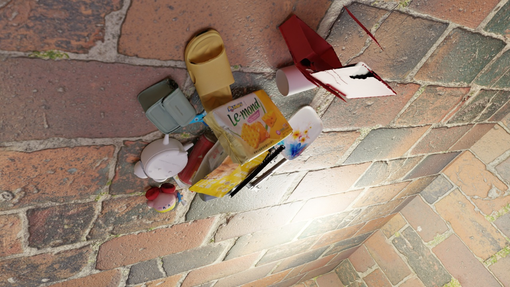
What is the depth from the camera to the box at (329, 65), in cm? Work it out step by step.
Edge pixels: (285, 20), (393, 95)
Real size across the line of sight ≈ 32.2 cm
Size in the image = √((393 − 285)² + (95 − 20)²) = 131 px
Focal length ≈ 370 px
Distance = focal length × real size ÷ size in the image = 370 × 32.2 ÷ 131 = 90.9 cm
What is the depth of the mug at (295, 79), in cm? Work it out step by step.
Edge pixels: (280, 93), (312, 83)
Real size across the line of sight ≈ 9.7 cm
Size in the image = √((312 − 280)² + (93 − 83)²) = 34 px
Distance = focal length × real size ÷ size in the image = 370 × 9.7 ÷ 34 = 105.6 cm
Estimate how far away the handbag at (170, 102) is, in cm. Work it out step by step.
Edge pixels: (152, 85), (183, 127)
Real size across the line of sight ≈ 12.8 cm
Size in the image = √((183 − 152)² + (127 − 85)²) = 52 px
Distance = focal length × real size ÷ size in the image = 370 × 12.8 ÷ 52 = 91.1 cm
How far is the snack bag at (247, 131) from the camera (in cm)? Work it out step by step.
Edge pixels: (219, 143), (275, 104)
Real size across the line of sight ≈ 18.1 cm
Size in the image = √((275 − 219)² + (143 − 104)²) = 68 px
Distance = focal length × real size ÷ size in the image = 370 × 18.1 ÷ 68 = 98.5 cm
